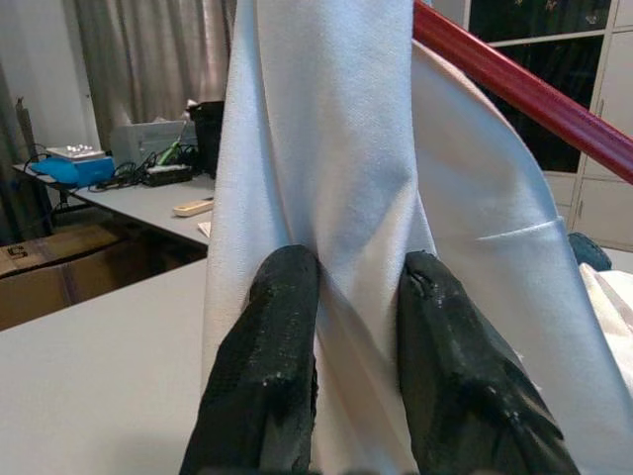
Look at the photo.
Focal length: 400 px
**Estimate the camera's range to the spot at pixel (x=610, y=294). Roughly is fine.**
around 30 cm

**Estimate the camera's range to the spot at pixel (x=452, y=49). Roughly is fine.**
around 8 cm

**Estimate the camera's range to the spot at pixel (x=558, y=268). Roughly is fine.**
around 10 cm

**Estimate the camera's range to the spot at pixel (x=43, y=169). Roughly is fine.**
around 120 cm

**Estimate the camera's range to the spot at pixel (x=325, y=304). Roughly is fine.**
around 9 cm

**Estimate the camera's range to the spot at pixel (x=16, y=264). Roughly is fine.**
around 107 cm

**What is the direct line distance between the spot at pixel (x=241, y=267) and the spot at pixel (x=558, y=268)? Roughly is fine.**
around 8 cm

**What distance separates the spot at pixel (x=325, y=304) from the spot at pixel (x=610, y=294)? Roughly is fine.**
around 31 cm

